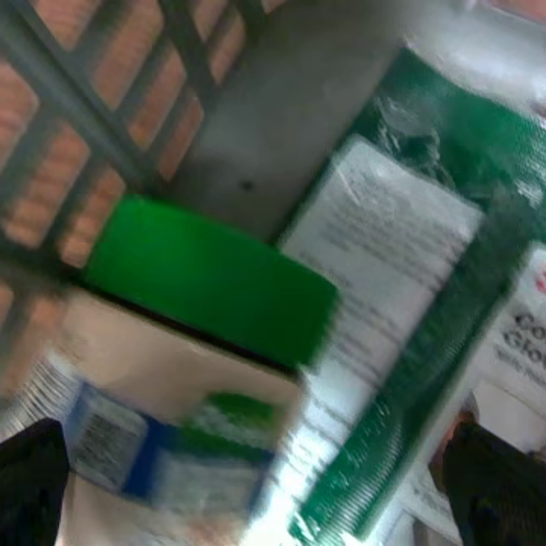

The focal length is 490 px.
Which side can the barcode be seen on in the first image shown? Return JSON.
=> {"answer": "left"}
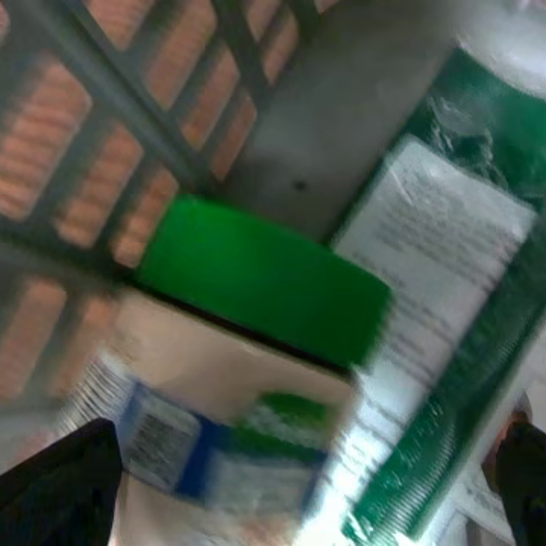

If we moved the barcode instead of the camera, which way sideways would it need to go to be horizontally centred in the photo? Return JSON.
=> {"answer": "right"}
